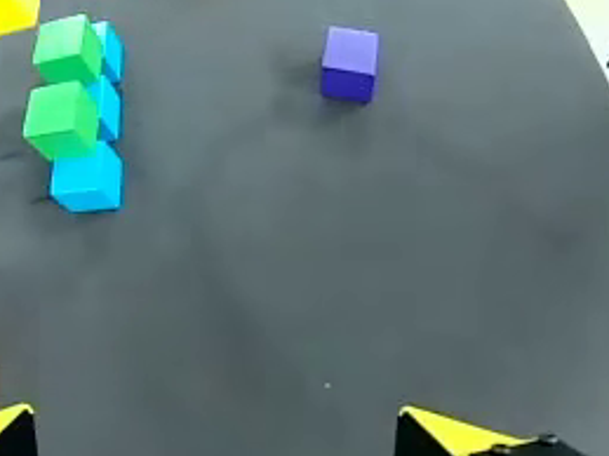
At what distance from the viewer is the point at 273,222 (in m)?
0.265

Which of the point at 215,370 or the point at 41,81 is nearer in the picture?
the point at 215,370

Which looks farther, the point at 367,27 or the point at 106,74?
the point at 367,27

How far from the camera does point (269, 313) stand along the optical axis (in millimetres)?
250

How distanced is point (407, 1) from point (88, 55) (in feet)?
0.697

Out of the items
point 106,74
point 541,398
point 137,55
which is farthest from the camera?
point 137,55

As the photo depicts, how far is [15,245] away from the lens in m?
0.261

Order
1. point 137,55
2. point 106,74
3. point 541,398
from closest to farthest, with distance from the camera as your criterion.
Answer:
point 541,398
point 106,74
point 137,55

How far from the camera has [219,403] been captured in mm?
236

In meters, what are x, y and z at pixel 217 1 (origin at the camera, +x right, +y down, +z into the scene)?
(-0.055, -0.157, 0.313)

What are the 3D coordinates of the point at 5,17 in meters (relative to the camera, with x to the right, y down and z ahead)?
(-0.130, -0.098, 0.179)

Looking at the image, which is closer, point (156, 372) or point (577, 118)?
point (156, 372)

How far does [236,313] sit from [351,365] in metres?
0.065

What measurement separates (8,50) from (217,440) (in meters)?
0.312

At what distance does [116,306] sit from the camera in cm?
25.1

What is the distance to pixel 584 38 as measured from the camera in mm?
306

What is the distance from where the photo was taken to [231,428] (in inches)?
9.15

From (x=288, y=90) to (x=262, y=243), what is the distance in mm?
96

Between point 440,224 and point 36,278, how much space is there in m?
0.231

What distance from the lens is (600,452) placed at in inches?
8.85

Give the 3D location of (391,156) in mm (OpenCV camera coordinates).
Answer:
(50, -40, 276)

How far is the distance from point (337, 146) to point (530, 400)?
0.580 feet

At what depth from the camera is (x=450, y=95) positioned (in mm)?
289
